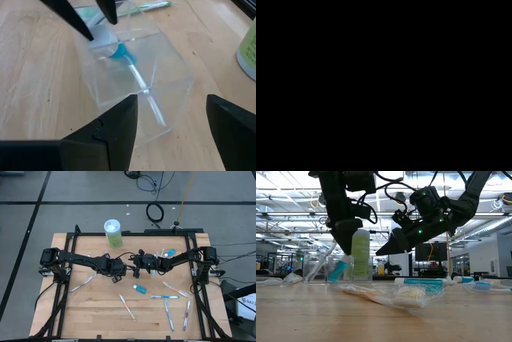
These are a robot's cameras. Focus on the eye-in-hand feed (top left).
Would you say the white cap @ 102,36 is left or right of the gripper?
left
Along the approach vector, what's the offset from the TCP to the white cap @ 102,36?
6.4 centimetres
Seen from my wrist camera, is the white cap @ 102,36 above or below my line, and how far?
2.5 centimetres up
